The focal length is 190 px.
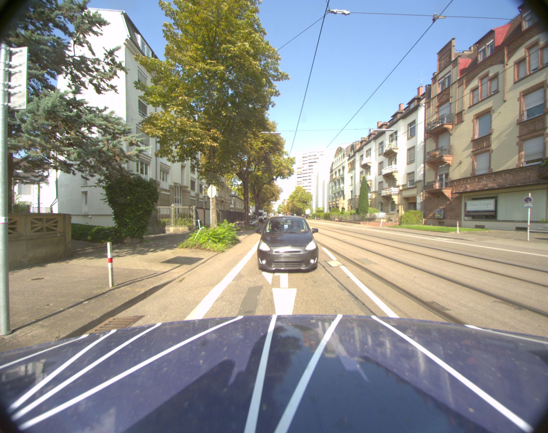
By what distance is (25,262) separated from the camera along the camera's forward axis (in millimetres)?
5052

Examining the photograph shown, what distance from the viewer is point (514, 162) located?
50.7 ft

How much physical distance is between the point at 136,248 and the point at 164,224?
41.2 feet

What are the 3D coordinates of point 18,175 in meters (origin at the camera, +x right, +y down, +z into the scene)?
(-8.05, -1.36, 6.04)

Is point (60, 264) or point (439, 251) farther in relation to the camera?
point (439, 251)

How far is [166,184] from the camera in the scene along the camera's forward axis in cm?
2320

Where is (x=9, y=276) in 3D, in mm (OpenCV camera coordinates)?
(-6469, 1417, 4686)

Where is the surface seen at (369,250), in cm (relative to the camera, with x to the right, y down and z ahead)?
(410, 138, 833)

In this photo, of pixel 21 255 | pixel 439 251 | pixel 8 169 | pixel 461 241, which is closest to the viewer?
pixel 21 255

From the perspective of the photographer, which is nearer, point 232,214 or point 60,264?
point 60,264

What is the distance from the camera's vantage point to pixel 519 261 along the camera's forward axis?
6911mm

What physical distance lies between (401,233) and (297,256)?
16.5 metres

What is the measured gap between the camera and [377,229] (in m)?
21.7

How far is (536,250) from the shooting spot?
9.38 meters

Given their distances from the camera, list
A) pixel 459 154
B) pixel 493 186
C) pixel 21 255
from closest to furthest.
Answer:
pixel 21 255 → pixel 493 186 → pixel 459 154

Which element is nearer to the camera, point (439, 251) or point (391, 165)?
point (439, 251)

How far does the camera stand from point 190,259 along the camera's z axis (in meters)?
7.22

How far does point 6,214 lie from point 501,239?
22.5 meters

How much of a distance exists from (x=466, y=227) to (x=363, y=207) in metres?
12.2

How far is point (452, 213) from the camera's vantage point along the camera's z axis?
20.7 metres

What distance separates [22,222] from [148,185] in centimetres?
461

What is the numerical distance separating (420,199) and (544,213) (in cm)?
1121

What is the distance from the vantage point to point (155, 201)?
9.49 metres
